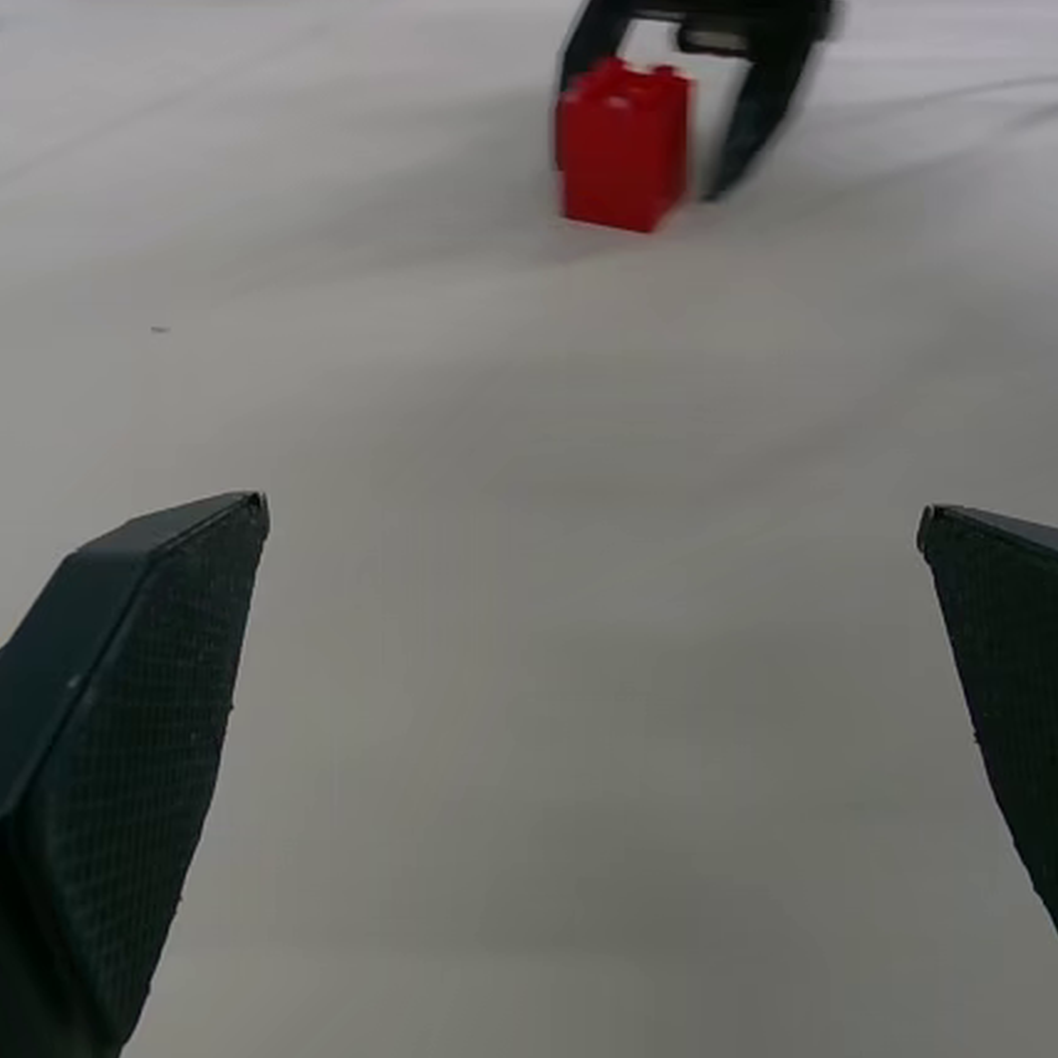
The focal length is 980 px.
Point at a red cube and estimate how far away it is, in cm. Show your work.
Position in the image: (623, 115)
Edges: (618, 225), (625, 64)
Span in pixels = √((625 - 618)² + (225 - 64)²) = 161 px
Actual span ≈ 4.9 cm
Distance = focal length × actual span / span in pixels = 980 × 4.9 / 161 = 29.8 cm
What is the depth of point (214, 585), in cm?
8.7
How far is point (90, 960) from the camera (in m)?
0.063
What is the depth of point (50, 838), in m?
0.058
